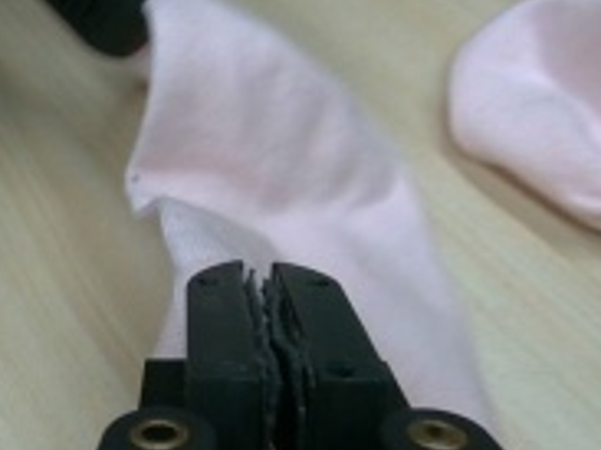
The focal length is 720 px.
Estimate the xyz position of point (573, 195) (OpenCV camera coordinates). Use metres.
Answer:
(0.064, -0.007, 0.182)

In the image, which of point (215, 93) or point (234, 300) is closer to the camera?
point (234, 300)

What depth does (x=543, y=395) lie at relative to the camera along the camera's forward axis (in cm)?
16.3

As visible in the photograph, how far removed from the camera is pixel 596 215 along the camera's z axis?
0.591 feet

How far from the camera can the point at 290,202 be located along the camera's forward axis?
173 millimetres

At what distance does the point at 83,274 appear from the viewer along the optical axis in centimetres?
17.4

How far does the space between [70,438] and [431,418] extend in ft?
0.335

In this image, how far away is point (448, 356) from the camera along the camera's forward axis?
159 millimetres

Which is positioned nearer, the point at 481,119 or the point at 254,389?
the point at 254,389

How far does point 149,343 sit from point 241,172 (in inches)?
1.80

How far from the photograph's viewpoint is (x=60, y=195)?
0.616ft

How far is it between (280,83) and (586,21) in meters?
0.087

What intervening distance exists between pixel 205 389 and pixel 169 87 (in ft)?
0.333

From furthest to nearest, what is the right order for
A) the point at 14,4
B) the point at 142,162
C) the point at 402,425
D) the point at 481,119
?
the point at 14,4 > the point at 481,119 > the point at 142,162 > the point at 402,425

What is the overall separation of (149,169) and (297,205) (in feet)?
0.121

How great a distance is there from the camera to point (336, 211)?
0.576ft

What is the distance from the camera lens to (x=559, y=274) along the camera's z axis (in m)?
0.182

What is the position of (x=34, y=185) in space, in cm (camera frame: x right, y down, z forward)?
(-7.3, -1.1, 18.9)

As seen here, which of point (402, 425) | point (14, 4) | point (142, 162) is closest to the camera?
point (402, 425)

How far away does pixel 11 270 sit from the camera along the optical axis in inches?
6.81

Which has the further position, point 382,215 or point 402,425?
point 382,215

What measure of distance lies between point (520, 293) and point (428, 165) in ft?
0.142

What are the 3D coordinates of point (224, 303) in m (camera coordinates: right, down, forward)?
(-0.010, 0.010, 0.091)
